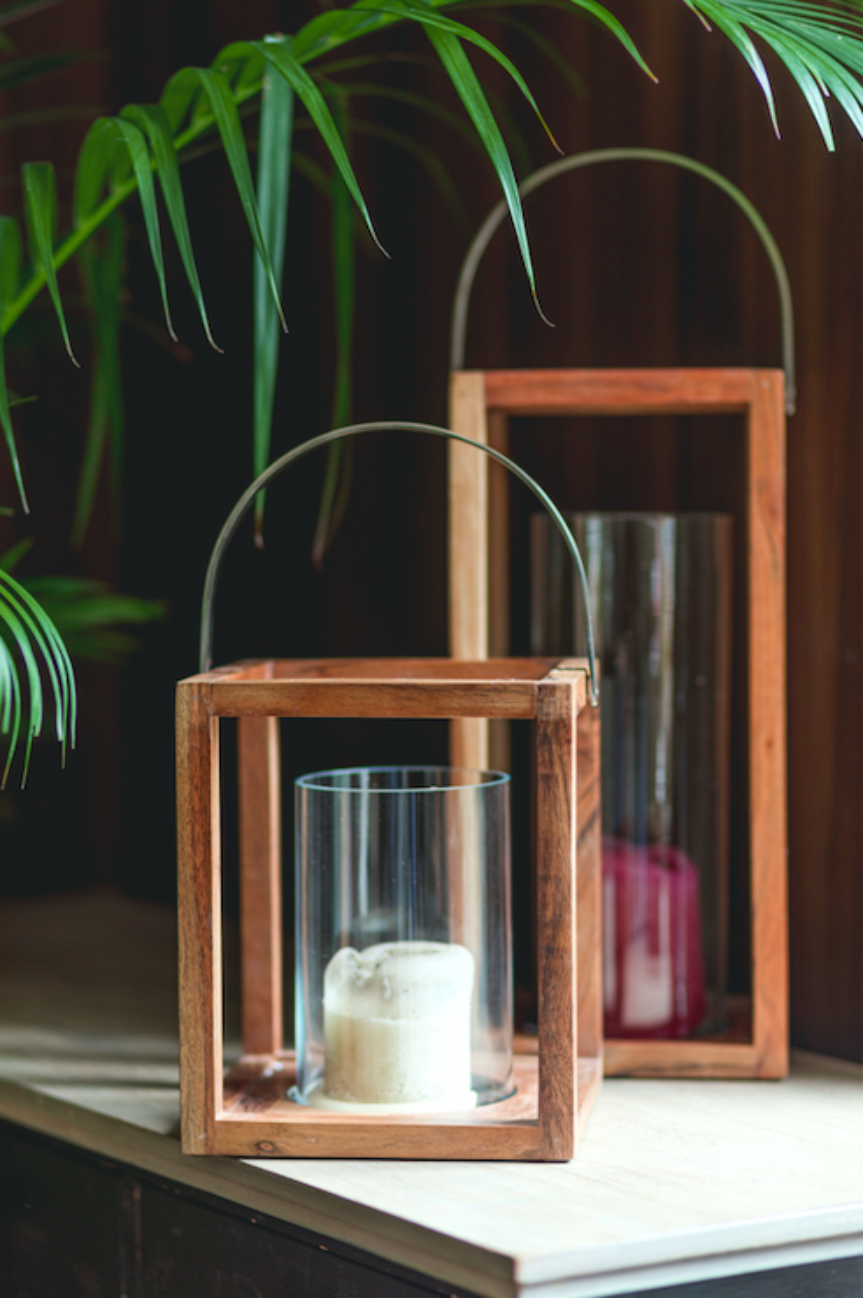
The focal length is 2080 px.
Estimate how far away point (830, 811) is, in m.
1.18
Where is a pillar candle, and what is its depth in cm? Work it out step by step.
Location: (397, 1028)
Endpoints: (378, 1111), (418, 942)
Apparent size = √((418 − 378)² + (1111 − 942)²) = 174 px
Physical size ≈ 8.4 cm
Depth = focal length × physical size ÷ apparent size = 2080 × 8.4 ÷ 174 = 100.4 cm
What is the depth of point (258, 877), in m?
1.14
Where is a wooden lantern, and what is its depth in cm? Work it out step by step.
Location: (765, 648)
Endpoints: (570, 374), (770, 1074)
Apparent size = √((770 − 570)² + (1074 − 374)²) = 728 px
Physical size ≈ 39.7 cm
Depth = focal length × physical size ÷ apparent size = 2080 × 39.7 ÷ 728 = 113.4 cm
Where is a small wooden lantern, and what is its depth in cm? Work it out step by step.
Location: (560, 905)
Endpoints: (374, 1155), (388, 660)
Apparent size = √((388 − 374)² + (1155 − 660)²) = 495 px
Physical size ≈ 23.7 cm
Depth = focal length × physical size ÷ apparent size = 2080 × 23.7 ÷ 495 = 99.6 cm
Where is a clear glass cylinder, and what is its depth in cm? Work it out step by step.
Location: (655, 749)
Endpoints: (634, 514), (679, 1034)
Apparent size = √((679 − 634)² + (1034 − 514)²) = 522 px
Physical size ≈ 29.4 cm
Depth = focal length × physical size ÷ apparent size = 2080 × 29.4 ÷ 522 = 117.1 cm
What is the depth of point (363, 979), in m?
1.01
